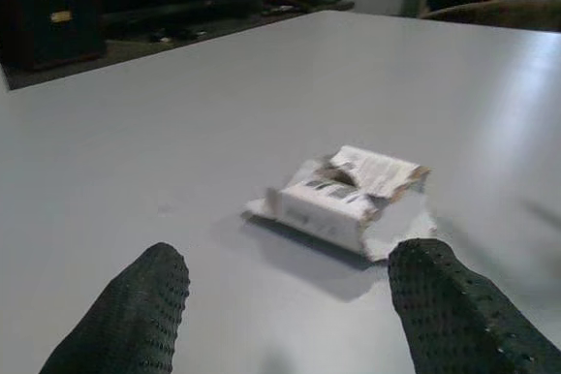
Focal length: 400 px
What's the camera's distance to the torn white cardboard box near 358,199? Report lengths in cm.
Close to 24.9 centimeters.
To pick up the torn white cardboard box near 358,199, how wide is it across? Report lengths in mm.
It's about 102 millimeters across.
